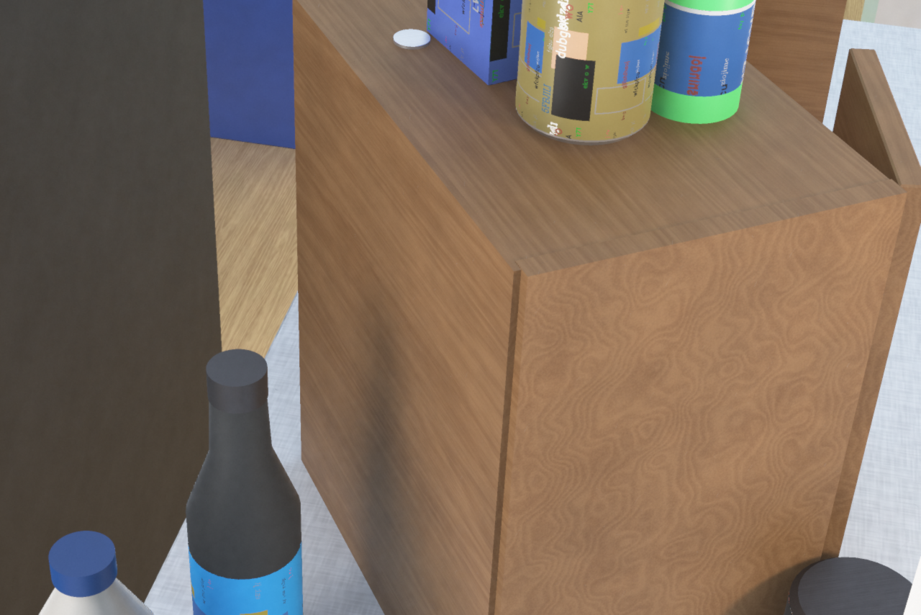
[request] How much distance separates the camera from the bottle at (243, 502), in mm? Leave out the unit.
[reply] 830
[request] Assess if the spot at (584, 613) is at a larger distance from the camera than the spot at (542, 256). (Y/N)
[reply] Y
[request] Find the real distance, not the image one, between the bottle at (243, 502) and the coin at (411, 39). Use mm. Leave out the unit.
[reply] 255
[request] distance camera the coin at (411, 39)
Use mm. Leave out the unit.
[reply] 859
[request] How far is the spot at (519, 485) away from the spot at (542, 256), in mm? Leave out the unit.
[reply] 120
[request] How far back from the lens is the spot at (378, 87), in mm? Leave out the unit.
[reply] 819
